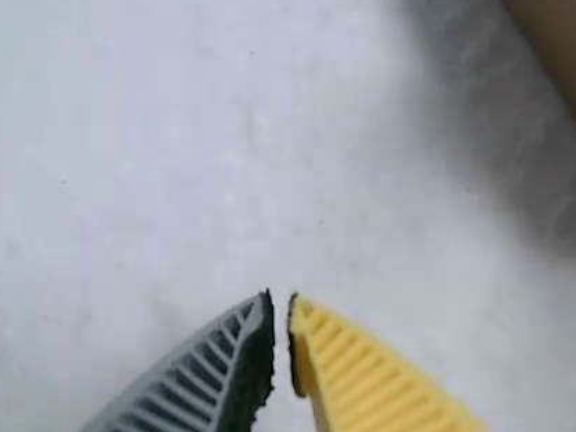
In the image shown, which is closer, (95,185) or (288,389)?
(288,389)

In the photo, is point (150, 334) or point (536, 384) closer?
point (536, 384)

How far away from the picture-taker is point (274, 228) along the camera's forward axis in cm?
20.2

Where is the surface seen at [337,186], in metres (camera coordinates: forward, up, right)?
(0.202, 0.009, 0.016)

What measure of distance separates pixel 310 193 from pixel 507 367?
7.9 centimetres

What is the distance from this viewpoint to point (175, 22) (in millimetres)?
247

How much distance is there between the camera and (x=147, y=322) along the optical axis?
0.199m

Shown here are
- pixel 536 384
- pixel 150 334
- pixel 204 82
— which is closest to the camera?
pixel 536 384

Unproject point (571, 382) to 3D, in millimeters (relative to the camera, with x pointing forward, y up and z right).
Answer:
(164, -44, 75)

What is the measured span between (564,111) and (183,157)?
127 millimetres

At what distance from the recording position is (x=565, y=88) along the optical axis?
0.613 ft

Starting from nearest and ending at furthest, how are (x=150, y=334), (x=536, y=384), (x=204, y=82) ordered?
(x=536, y=384) < (x=150, y=334) < (x=204, y=82)

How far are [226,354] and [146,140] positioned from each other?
5.11 inches

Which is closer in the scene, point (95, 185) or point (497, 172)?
point (497, 172)

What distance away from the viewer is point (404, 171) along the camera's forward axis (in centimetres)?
19.8

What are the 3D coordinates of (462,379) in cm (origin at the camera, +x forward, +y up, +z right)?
(17.1, -4.5, 4.8)

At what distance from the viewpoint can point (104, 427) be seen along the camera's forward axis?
0.095 metres

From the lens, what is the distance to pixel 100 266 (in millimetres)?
211

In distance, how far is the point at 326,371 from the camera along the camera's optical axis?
109 mm

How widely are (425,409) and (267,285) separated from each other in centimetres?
10.1

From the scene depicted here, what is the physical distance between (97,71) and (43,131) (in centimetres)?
3.1

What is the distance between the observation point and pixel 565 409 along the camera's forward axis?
16.2 centimetres

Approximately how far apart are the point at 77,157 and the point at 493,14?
6.19 inches
